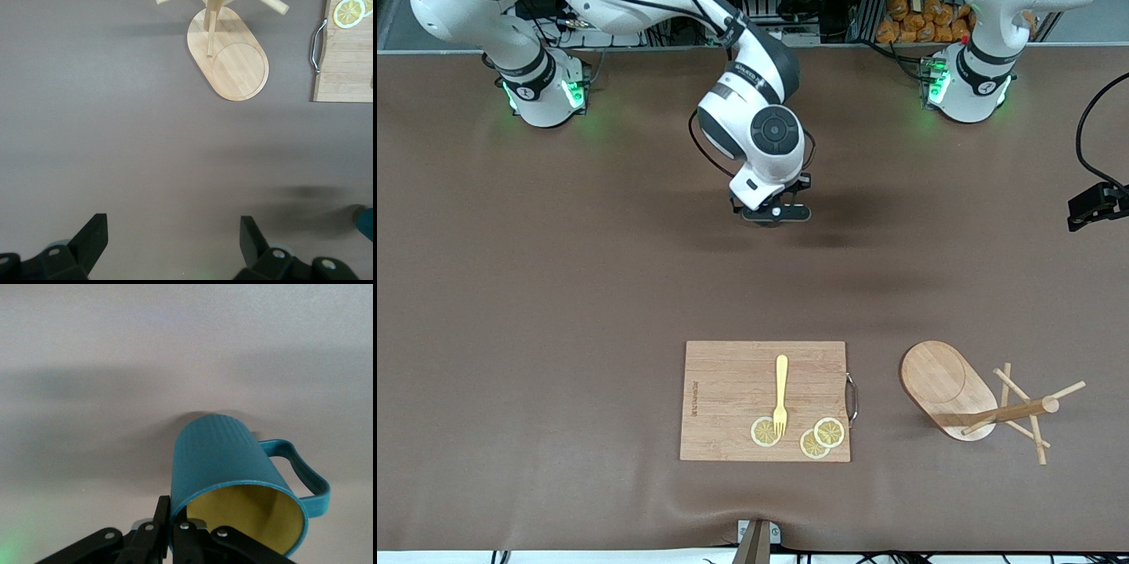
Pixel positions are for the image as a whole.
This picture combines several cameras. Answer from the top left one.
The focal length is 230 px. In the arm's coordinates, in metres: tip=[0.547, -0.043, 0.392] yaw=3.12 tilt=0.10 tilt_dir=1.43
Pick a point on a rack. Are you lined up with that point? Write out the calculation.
Rack: at (233, 65)
Going straight down, the gripper lands at: (185, 137)
Error right in the picture ≈ 0.111 m
Error up in the picture ≈ 0.167 m
Picture right, in the arm's axes = (cos(yaw), sin(yaw)) = (cos(3.12), sin(3.12)) = (-1.000, 0.022)
Picture up, in the arm's axes = (-sin(yaw), cos(yaw)) = (-0.022, -1.000)
Move = error right × picture right + error up × picture up = 0.111 × (-1.000, 0.022) + 0.167 × (-0.022, -1.000) = (-0.115, -0.165) m
Target = tip + move = (0.547, -0.043) + (-0.115, -0.165) = (0.432, -0.208) m
Length of the move = √((-0.115)² + (-0.165)²) = 0.201 m
Lined up (within 0.02 m)? 0.201 ≥ 0.02, so no
